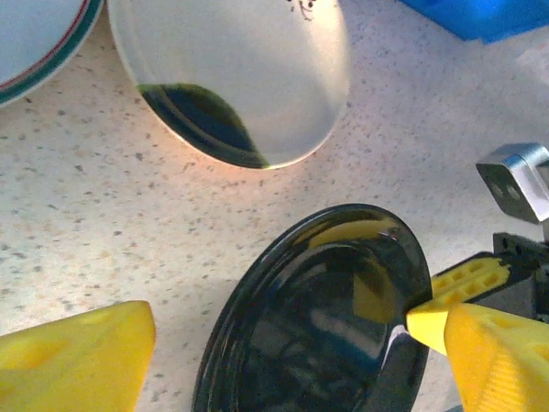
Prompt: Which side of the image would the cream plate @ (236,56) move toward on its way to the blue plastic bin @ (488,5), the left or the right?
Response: Right

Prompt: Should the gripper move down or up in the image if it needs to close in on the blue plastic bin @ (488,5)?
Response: Up

